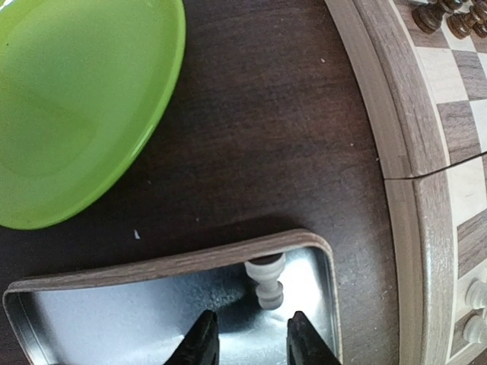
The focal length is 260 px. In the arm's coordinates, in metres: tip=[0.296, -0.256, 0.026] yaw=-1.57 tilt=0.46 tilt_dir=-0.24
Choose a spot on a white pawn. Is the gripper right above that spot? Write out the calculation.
White pawn: pixel (264, 270)
Spot straight below the gripper: (249, 307)
Offset right in the picture ≈ 0.004 m
Offset up in the picture ≈ 0.022 m
Picture right, in the arm's axes = (cos(yaw), sin(yaw)) = (cos(-1.57), sin(-1.57)) = (0.001, -1.000)
Picture up, in the arm's axes = (-sin(yaw), cos(yaw)) = (1.000, 0.001)
Move = offset right × picture right + offset up × picture up = 0.004 × (0.001, -1.000) + 0.022 × (1.000, 0.001) = (0.022, -0.004) m
Target = tip + move = (0.296, -0.256) + (0.022, -0.004) = (0.318, -0.260) m
Length of the move = √(0.022² + (-0.004)²) = 0.022 m
Lined up (within 0.02 m)? 0.022 ≥ 0.02, so no
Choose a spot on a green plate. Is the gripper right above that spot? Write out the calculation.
Green plate: pixel (90, 68)
Spot straight below the gripper: (249, 307)
Offset right in the picture ≈ -0.076 m
Offset up in the picture ≈ 0.109 m
Picture right, in the arm's axes = (cos(yaw), sin(yaw)) = (cos(-1.57), sin(-1.57)) = (0.001, -1.000)
Picture up, in the arm's axes = (-sin(yaw), cos(yaw)) = (1.000, 0.001)
Move = offset right × picture right + offset up × picture up = -0.076 × (0.001, -1.000) + 0.109 × (1.000, 0.001) = (0.109, 0.076) m
Target = tip + move = (0.296, -0.256) + (0.109, 0.076) = (0.405, -0.180) m
Length of the move = √(0.109² + 0.076²) = 0.133 m
Lined up (within 0.02 m)? 0.133 ≥ 0.02, so no
